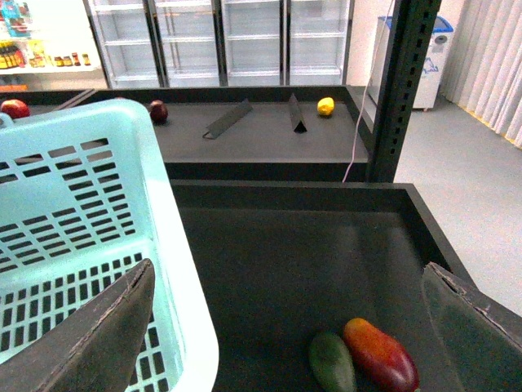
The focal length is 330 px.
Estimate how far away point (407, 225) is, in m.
0.750
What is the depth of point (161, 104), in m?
1.357
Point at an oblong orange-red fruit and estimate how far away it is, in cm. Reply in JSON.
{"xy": [380, 357], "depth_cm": 45.0}
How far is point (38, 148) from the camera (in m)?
0.298
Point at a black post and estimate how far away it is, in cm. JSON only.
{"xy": [400, 90], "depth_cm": 68.0}
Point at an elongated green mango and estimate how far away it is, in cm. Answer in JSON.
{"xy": [333, 366], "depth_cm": 44.1}
